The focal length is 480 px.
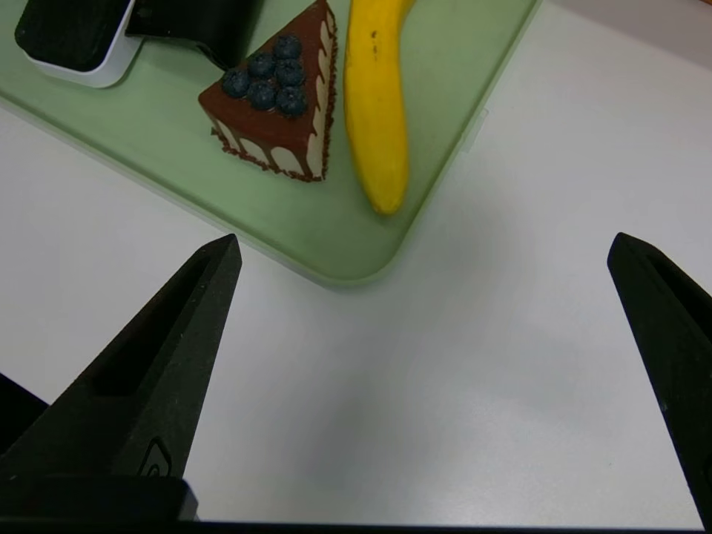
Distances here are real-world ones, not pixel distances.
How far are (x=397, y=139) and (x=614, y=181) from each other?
132 millimetres

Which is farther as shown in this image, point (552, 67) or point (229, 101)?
point (552, 67)

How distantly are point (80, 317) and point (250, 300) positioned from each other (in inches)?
4.14

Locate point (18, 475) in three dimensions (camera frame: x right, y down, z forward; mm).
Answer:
(-43, 26, 62)

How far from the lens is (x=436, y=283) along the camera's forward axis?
10.91 inches

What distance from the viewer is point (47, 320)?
30.0cm

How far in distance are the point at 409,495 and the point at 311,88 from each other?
0.22 m

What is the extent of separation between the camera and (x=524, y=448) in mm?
256

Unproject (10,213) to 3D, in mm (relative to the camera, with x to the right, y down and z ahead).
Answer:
(-219, -34, 315)

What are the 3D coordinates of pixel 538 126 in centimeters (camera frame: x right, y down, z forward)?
(11.1, -8.5, 28.6)

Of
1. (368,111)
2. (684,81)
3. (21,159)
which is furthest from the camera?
(21,159)

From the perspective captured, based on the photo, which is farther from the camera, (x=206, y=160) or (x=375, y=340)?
(x=206, y=160)

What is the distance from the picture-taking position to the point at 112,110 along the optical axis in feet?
1.04

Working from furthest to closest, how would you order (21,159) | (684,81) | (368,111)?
(21,159), (684,81), (368,111)

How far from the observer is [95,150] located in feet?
1.02

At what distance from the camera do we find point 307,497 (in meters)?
0.27

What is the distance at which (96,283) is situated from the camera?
0.30 metres

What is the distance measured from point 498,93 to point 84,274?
278mm

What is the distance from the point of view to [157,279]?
0.30 metres

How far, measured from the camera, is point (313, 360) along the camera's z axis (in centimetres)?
27.7

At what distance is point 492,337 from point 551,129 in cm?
13.1

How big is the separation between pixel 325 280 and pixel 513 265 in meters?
0.11

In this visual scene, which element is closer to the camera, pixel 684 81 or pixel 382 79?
pixel 382 79
